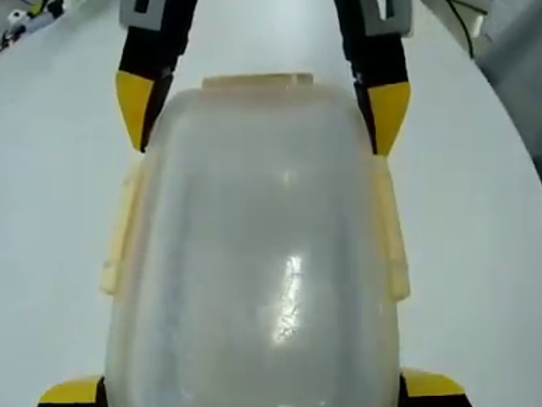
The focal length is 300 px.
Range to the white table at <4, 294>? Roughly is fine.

Around 0.17 m.

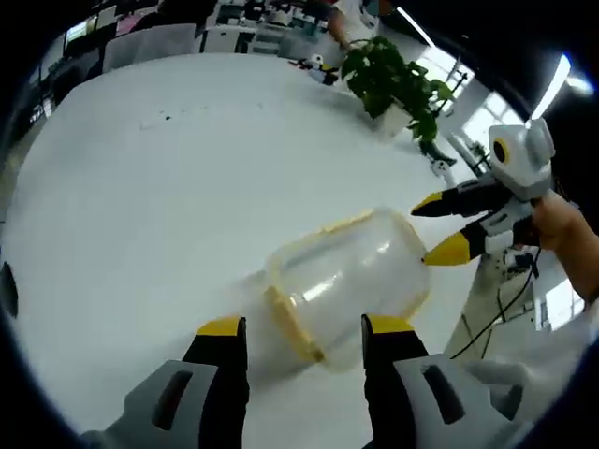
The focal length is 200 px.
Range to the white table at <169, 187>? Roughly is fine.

Around 0.21 m.

